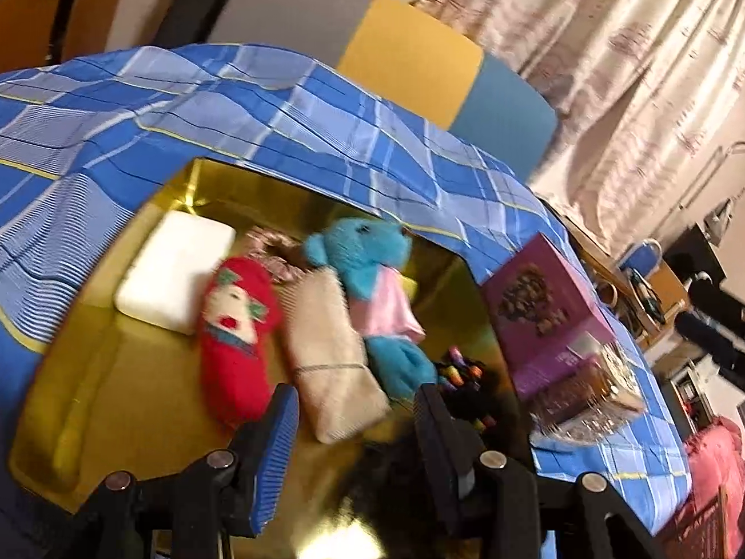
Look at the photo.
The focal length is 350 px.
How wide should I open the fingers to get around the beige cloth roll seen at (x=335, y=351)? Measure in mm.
approximately 48mm
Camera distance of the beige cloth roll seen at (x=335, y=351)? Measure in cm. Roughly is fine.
approximately 21cm
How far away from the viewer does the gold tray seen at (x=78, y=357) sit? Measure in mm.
approximately 137mm
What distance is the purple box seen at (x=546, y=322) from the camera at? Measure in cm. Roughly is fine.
approximately 23cm
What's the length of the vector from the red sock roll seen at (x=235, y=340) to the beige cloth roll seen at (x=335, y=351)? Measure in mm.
approximately 63mm
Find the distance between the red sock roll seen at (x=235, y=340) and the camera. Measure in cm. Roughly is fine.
approximately 17cm
